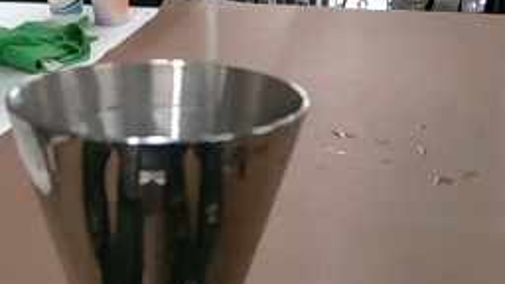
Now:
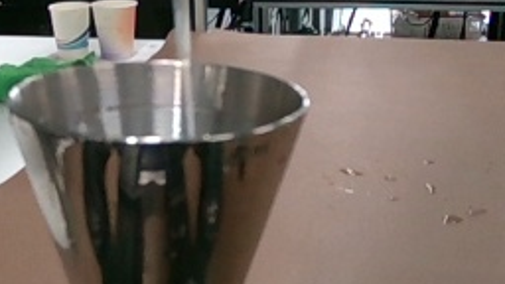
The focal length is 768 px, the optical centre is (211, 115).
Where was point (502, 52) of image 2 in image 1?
[497, 24]
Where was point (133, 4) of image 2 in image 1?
out of view
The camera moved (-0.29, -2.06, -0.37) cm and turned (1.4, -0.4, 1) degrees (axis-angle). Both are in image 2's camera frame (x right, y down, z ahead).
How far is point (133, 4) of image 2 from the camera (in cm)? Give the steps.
Match in image 1: out of view, so can't triangulate
Estimated depth ≈ 124.7 cm
